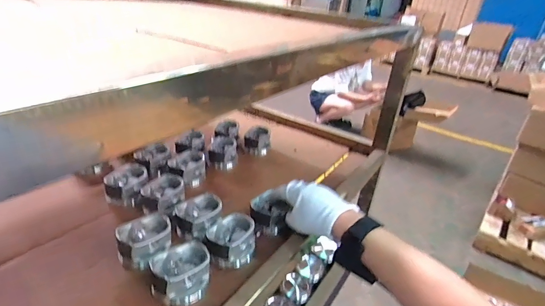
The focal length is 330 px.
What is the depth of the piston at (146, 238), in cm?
50.1
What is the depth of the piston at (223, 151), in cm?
77.0
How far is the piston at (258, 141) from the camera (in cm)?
84.0
